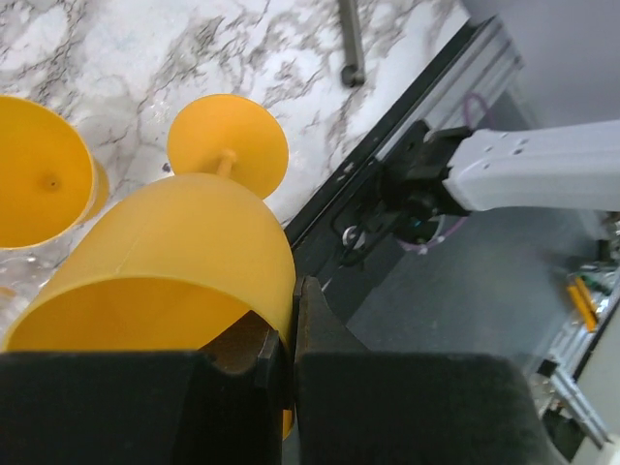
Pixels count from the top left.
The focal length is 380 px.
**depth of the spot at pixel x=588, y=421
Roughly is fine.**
75 cm.

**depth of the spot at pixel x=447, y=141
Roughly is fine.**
38 cm.

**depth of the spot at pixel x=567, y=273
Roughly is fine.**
70 cm.

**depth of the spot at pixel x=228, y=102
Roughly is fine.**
22 cm.

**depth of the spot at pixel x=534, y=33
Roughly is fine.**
53 cm.

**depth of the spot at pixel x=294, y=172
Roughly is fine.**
45 cm.

